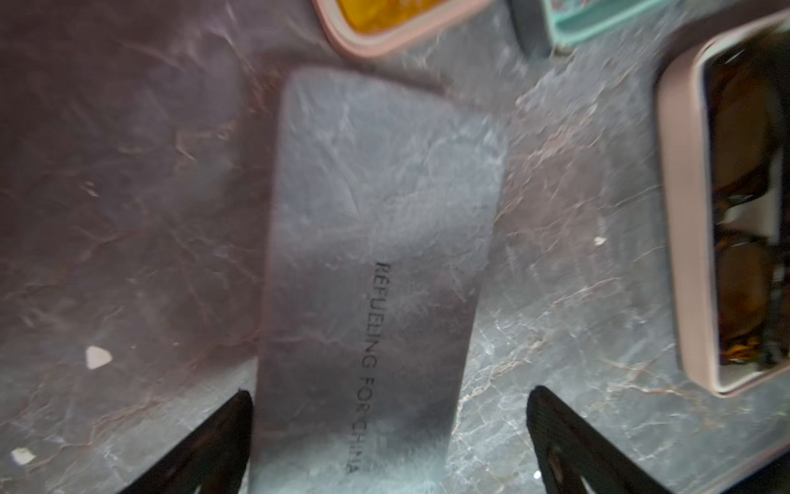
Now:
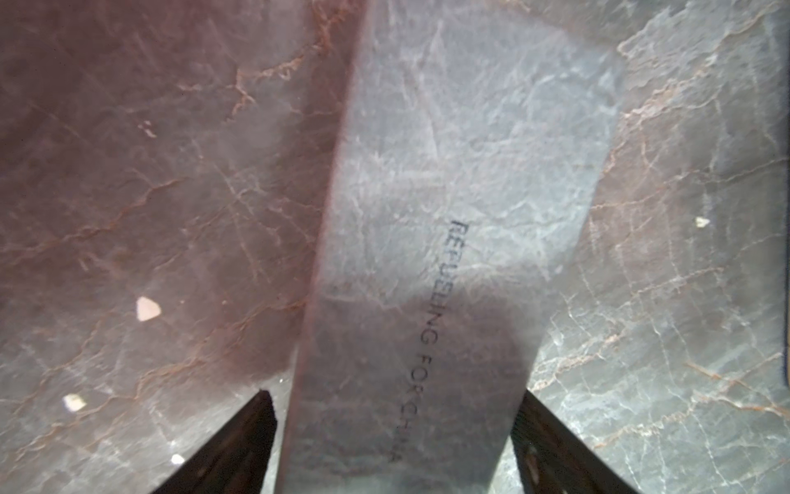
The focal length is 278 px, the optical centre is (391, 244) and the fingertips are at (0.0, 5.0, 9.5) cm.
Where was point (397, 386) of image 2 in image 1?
[347, 407]
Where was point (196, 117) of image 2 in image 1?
[139, 177]
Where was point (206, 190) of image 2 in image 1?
[152, 242]
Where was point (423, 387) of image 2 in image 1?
[369, 405]
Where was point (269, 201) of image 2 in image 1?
[215, 248]
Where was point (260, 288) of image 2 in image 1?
[210, 328]
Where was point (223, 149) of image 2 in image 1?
[166, 204]
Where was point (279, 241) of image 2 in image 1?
[226, 284]
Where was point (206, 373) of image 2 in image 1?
[161, 412]
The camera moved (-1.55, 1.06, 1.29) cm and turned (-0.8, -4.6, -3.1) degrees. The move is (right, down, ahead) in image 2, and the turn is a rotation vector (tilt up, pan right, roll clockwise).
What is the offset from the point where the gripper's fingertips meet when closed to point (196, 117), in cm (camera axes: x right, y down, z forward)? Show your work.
In image 1: (139, 177)
Lens distortion: small
Without the rotation = (139, 177) rotated by (0.8, 4.6, 3.1) degrees = (180, 165)
Disparity in y = 165 - 117 = 48 px
Pixels from centre = 165 - 244 = -79 px
Depth = (focal length * move down - pixels from centre * move ahead) / disparity = (278 * 1.06 - (-79) * 1.29) / 48 = (294.68 - (-101.91)) / 48 = 396.59 / 48 = 8.3 cm
Right of the camera ~ -5.8 cm
Down from the camera ~ -3.5 cm
From the fingertips = (right, down, depth) - fingertips = (-5.8, -3.5, 8.3) - (0.0, 5.0, 9.5) = (-5.8, -8.5, -1.2) cm
Between the fingers? no
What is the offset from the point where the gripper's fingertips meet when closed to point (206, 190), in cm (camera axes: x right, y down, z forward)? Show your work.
In image 1: (152, 242)
Lens distortion: small, but non-square pixels can throw off triangulation
Depth ~ 9.6 cm
Right of the camera = (x - centre x) * depth / focal length = (206 - 391) * 9.6 / 278 = -6.4 cm
Down from the camera = (y - centre y) * depth / focal length = (190 - 244) * 9.6 / 278 = -1.9 cm
From the fingertips = (right, down, depth) - fingertips = (-6.4, -1.9, 9.6) - (0.0, 5.0, 9.5) = (-6.4, -6.9, 0.1) cm
Between the fingers? no
